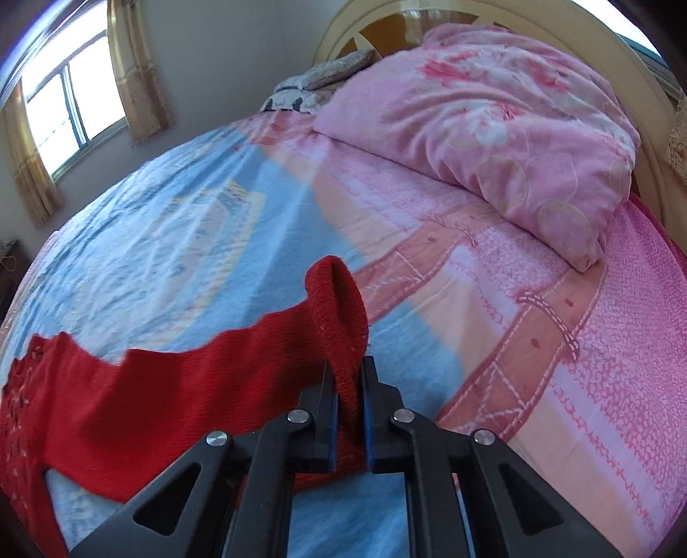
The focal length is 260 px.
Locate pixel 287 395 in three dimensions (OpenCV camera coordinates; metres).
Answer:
(-0.030, 0.051, 0.125)

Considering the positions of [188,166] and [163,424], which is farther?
[188,166]

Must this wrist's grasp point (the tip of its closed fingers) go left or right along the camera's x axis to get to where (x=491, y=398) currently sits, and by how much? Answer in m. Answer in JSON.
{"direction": "right", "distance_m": 0.078}

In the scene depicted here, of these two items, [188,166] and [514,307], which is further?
[188,166]

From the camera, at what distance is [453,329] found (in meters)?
0.149

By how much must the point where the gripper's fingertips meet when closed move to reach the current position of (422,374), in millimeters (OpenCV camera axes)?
(41, 7, 6)

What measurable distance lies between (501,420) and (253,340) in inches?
5.78

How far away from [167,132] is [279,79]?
89.4 centimetres

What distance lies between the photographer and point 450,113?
0.225 metres

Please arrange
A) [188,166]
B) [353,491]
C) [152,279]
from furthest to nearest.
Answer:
[188,166], [152,279], [353,491]

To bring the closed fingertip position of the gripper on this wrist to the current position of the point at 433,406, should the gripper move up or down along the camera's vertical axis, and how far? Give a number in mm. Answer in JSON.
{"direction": "down", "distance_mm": 21}

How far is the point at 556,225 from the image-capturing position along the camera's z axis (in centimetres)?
16.0

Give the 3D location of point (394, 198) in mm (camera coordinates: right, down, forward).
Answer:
(50, -99, 254)

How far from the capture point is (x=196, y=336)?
6.73 inches

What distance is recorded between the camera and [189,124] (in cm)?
132.1

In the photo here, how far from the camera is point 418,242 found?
0.669ft

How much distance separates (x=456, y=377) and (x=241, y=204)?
294 mm

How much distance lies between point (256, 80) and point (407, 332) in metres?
2.078

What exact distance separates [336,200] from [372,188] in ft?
0.150

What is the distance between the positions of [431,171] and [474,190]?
59 millimetres

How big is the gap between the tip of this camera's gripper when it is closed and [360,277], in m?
0.076

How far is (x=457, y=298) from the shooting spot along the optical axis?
0.163m

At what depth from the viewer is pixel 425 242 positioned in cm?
20.3

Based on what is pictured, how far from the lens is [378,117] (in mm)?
304

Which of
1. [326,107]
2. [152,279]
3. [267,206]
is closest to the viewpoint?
[152,279]

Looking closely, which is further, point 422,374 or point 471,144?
point 471,144

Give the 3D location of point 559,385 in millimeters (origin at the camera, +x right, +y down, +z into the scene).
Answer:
(129, 54, 113)
